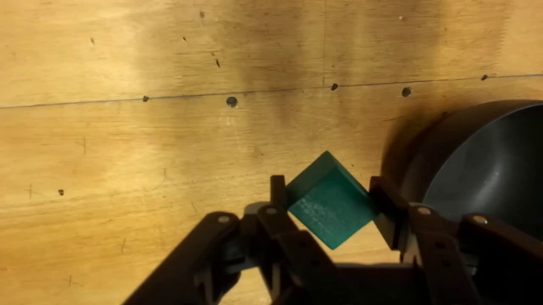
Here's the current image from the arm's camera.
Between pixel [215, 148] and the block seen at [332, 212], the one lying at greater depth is pixel [215, 148].
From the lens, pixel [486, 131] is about 12 inches away.
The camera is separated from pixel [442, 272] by 3 inches.
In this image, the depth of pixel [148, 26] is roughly 9 inches.
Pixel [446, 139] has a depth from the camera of 10 inches.
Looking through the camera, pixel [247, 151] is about 11 inches away.
